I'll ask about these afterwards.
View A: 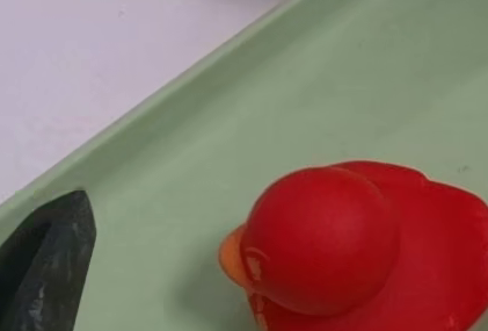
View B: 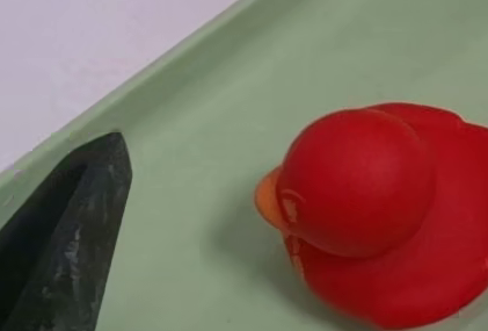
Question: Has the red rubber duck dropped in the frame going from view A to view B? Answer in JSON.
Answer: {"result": "no"}

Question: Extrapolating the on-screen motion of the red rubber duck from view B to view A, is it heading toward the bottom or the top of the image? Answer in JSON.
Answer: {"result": "the bottom"}

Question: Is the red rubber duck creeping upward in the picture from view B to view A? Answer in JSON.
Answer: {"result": "no"}

